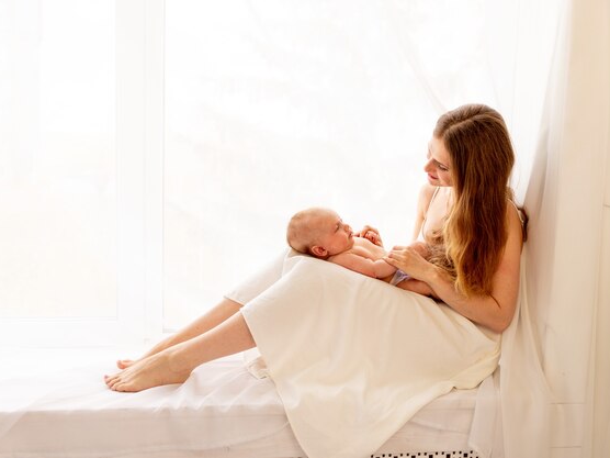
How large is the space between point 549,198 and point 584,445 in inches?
25.7

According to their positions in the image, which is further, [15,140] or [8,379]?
[15,140]

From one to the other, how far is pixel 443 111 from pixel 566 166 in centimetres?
60

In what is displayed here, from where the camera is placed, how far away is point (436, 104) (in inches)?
98.0

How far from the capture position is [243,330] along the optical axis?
201 centimetres

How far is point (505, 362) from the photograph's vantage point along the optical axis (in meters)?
2.02

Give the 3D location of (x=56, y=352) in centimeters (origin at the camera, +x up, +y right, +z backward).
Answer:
(-41, -84, -255)

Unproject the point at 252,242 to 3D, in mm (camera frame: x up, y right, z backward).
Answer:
(-46, -182, -2654)

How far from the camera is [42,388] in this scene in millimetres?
2013

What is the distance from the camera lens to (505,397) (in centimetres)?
196

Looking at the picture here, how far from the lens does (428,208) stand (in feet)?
8.07

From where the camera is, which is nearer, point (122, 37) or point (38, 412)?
point (38, 412)

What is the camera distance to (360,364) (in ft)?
6.63

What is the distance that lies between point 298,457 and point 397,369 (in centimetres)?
35

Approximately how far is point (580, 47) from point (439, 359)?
2.94ft

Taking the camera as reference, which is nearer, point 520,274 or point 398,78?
point 520,274

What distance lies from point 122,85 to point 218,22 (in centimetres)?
39

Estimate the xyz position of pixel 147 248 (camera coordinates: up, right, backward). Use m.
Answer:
(-0.07, -0.55, -2.63)

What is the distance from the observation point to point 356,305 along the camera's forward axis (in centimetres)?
206

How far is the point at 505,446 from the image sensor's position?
193cm

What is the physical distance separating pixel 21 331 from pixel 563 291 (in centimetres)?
181
